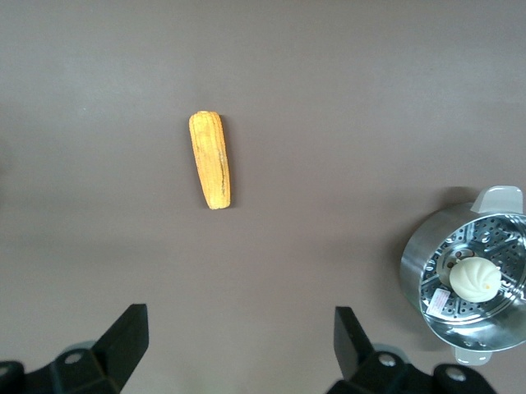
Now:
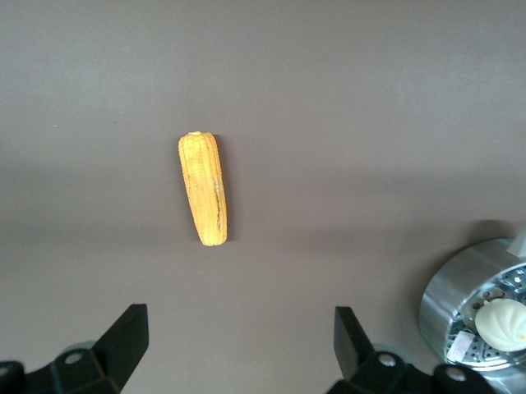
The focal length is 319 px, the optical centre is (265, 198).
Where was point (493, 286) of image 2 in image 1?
[464, 246]
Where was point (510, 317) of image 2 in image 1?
[477, 270]
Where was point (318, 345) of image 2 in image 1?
[311, 303]
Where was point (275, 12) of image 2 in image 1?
[269, 11]
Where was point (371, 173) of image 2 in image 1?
[353, 146]
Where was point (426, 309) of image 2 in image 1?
[404, 269]
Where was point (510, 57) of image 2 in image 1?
[466, 46]
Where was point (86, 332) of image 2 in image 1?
[107, 292]
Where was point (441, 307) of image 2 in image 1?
[415, 264]
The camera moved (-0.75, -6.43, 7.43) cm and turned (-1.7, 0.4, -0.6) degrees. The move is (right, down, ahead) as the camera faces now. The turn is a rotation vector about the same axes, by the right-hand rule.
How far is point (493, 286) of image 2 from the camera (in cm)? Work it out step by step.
Match in image 1: (464, 246)
Lens distortion: small
Without the rotation = (464, 246) rotated by (1.7, -0.4, 0.6) degrees = (460, 238)
Parallax in y = 238 - 286 = -48 px
Pixels from centre = 238 - 198 = 40 px
Depth = (focal length * move down - pixels from centre * move ahead) / parallax = (319 * (-6.43) - 40 * 7.43) / (-48) = (-2051.17 - 297.2) / (-48) = -2348.37 / (-48) = 48.9 cm
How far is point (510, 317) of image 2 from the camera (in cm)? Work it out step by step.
Match in image 1: (477, 270)
Lens distortion: small
Without the rotation = (477, 270) rotated by (1.7, -0.4, 0.6) degrees = (472, 262)
Parallax in y = 262 - 317 = -55 px
Pixels from centre = 262 - 198 = 64 px
Depth = (focal length * move down - pixels from centre * move ahead) / parallax = (319 * (-6.43) - 64 * 7.43) / (-55) = (-2051.17 - 475.52) / (-55) = -2526.69 / (-55) = 45.9 cm
